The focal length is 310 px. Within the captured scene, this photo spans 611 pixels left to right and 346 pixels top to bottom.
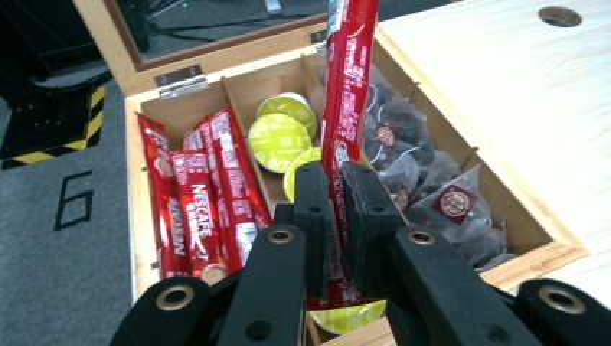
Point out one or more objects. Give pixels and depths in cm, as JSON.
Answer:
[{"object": "open wooden compartment box", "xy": [505, 270], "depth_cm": 16.0}, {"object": "stick", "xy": [346, 108], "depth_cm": 10.9}]

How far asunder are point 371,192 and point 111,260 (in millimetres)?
1027

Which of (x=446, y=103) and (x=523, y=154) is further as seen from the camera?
(x=523, y=154)

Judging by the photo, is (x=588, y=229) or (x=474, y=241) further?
(x=588, y=229)

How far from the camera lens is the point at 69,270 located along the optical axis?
2.909 ft

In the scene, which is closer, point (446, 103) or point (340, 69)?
point (340, 69)

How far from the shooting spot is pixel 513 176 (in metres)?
0.190

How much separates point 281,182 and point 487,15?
37.8 cm

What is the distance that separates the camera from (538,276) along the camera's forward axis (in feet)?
0.520

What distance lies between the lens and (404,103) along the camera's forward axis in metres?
0.236

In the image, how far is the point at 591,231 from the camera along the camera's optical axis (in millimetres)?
245

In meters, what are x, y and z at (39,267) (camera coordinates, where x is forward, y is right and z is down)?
(0.898, -0.769, 0.272)

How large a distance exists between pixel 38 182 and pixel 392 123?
50.92 inches

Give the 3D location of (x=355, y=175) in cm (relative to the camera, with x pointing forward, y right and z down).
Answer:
(9.8, 1.5, 0.1)

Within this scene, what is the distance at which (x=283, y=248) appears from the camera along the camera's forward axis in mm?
69

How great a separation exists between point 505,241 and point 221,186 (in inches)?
6.98

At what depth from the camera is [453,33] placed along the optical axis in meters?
0.399

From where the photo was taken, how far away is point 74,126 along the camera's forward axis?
1.200 meters
